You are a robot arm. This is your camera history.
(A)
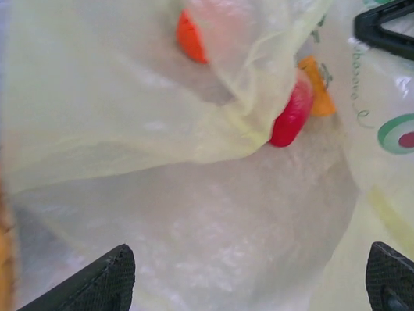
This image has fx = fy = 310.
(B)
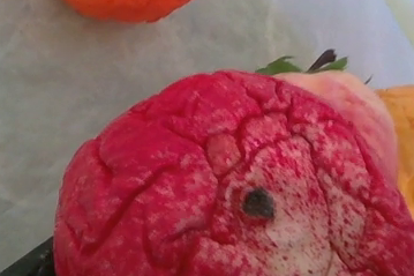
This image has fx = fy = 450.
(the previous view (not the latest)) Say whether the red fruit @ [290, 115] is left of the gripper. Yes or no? No.
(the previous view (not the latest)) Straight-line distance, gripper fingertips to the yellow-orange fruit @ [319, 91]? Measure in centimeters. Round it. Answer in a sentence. From the end effector fingertips to the yellow-orange fruit @ [319, 91] it is 22 cm.
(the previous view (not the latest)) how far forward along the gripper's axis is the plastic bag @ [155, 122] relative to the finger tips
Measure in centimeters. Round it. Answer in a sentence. Along the gripper's pointing direction, the plastic bag @ [155, 122] lies ahead of the fingertips by 18 cm.
